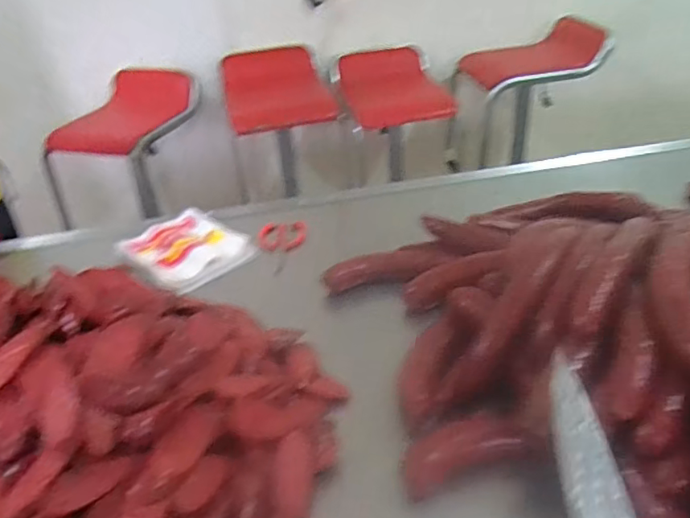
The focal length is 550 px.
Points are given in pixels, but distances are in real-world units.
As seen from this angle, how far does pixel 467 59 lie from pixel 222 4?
902mm

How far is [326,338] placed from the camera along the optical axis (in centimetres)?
77.0

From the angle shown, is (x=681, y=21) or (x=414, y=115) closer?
(x=414, y=115)

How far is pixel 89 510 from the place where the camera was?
46.5cm

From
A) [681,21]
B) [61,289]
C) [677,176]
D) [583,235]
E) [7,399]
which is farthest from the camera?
[681,21]

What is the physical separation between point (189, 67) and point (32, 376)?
5.583 ft

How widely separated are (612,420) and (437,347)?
9.06 inches

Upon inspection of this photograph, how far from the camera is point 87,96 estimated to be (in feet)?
6.076

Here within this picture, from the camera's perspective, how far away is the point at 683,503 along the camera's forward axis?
44.3 centimetres

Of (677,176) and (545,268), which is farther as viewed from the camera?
(677,176)

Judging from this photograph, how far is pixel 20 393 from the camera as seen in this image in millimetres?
501

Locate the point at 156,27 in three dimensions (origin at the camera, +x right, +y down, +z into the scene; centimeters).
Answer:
(-65.2, -79.9, 191.5)

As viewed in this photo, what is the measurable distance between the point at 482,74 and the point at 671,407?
1.782 metres

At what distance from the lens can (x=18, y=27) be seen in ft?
5.587

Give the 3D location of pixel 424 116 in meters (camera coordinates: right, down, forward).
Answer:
(0.280, -0.505, 1.961)

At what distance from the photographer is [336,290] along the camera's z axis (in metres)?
0.820

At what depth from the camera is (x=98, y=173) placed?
193.3 cm

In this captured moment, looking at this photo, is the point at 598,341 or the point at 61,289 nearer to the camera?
the point at 598,341

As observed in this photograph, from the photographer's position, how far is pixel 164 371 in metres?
0.553

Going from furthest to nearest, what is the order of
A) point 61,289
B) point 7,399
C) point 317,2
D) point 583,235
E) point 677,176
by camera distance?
point 317,2
point 677,176
point 583,235
point 61,289
point 7,399

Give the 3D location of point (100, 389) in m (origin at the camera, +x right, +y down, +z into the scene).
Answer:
(-0.221, 0.118, 0.501)

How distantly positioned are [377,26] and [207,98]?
2.216 ft

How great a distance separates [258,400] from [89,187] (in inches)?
63.59
